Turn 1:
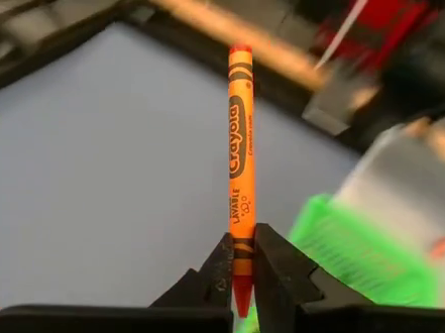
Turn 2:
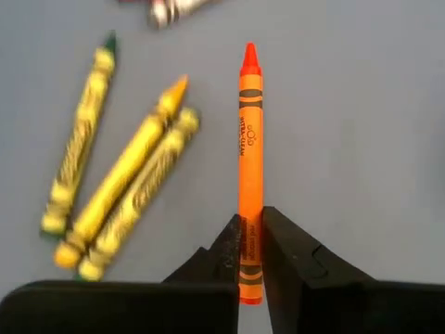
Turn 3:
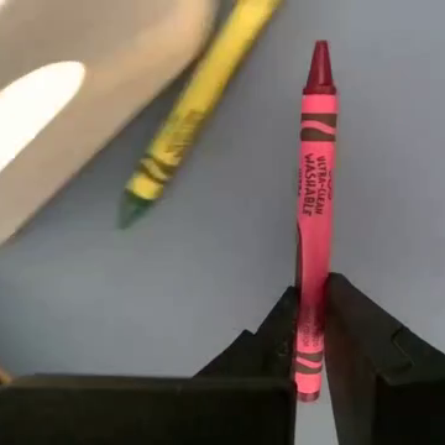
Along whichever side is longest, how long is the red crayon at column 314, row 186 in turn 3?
About 0.085 metres
